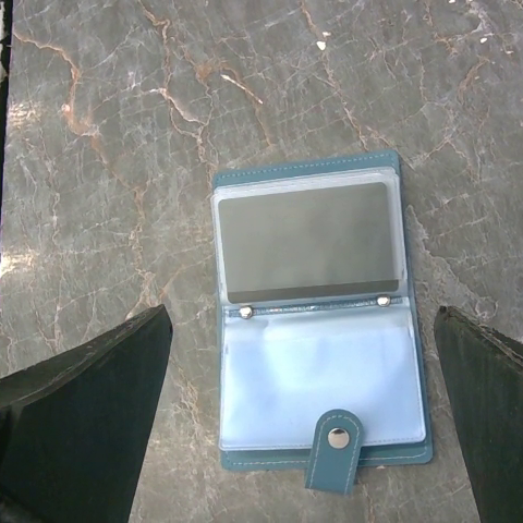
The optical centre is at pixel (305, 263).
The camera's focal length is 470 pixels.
Please provide the camera-relative position of the dark card as an (x, y, z) triple in cm, using the convention x right, y down, z forward.
[-0.1, -1.1, 23.4]

